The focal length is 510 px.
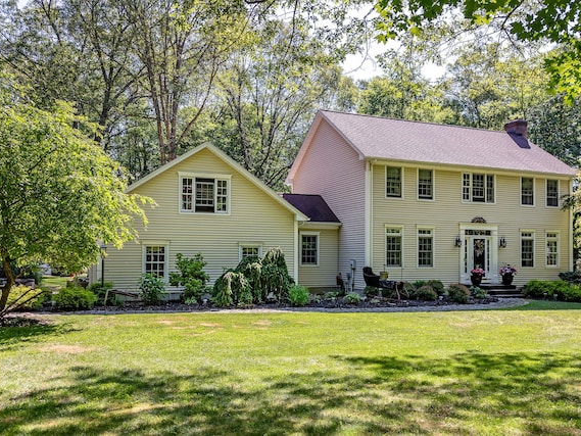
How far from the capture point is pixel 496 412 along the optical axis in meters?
4.90

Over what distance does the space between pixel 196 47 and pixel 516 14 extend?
1782cm

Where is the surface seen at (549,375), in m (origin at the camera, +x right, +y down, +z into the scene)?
(3.31, 2.01, 6.39)

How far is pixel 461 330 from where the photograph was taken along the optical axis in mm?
10661

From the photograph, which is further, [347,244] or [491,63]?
[347,244]

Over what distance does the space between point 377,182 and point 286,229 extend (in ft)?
13.0

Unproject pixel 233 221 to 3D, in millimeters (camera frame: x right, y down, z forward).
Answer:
(-1981, 107, 17650)

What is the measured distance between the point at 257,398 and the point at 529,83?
1071 cm

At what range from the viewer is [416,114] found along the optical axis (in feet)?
115

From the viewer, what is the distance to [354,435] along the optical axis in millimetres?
4284

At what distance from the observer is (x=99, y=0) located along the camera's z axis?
22.4 m

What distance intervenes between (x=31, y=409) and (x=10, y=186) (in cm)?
592

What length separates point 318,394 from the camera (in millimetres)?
5436

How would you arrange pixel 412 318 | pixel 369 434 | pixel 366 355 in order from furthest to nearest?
pixel 412 318, pixel 366 355, pixel 369 434

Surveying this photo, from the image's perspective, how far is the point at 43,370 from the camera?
21.6ft

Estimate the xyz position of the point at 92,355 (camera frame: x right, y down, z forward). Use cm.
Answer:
(-292, 204, 756)

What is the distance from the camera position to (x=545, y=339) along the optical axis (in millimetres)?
9574

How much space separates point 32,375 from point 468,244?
17.6m

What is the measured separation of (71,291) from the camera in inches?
529

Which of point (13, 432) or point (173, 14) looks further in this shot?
point (173, 14)

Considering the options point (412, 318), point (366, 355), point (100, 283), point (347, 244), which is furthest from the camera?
point (347, 244)

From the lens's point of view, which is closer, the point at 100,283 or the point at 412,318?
the point at 412,318

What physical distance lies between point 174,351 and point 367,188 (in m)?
12.3
